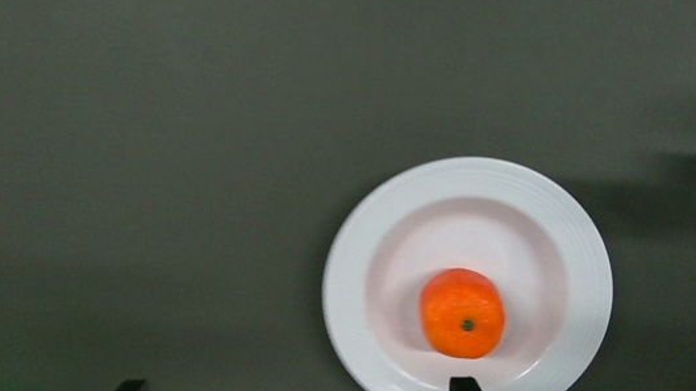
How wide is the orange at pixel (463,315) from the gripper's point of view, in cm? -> 5.9
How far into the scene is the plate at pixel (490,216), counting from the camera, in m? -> 0.395
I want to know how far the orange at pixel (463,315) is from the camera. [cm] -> 35.5
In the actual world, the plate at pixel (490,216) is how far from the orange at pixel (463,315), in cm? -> 8.5
